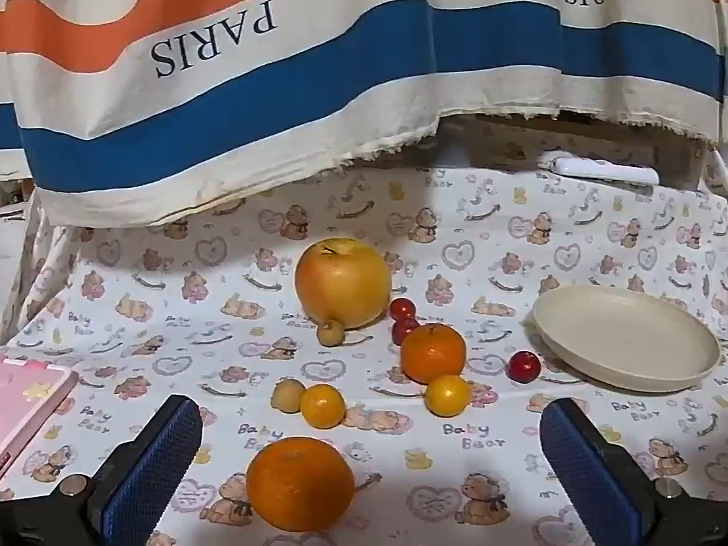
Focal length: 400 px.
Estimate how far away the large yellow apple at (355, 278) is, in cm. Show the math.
Actual span ~ 8.5 cm
Edges: (302, 306), (386, 263)
Span in pixels = sqrt((386 - 302)**2 + (306 - 263)**2) = 94 px
Distance = focal length * actual span / span in pixels = 400 * 8.5 / 94 = 36.2 cm
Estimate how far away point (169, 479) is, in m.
0.082
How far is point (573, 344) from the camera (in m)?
0.324
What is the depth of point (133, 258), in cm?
39.8
